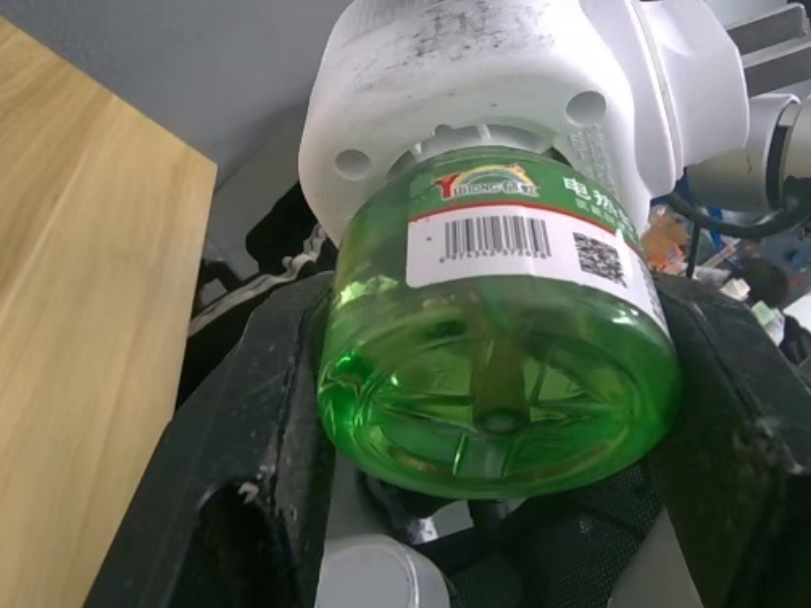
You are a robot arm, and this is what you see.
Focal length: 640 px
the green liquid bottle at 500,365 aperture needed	36 mm
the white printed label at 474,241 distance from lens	67 mm
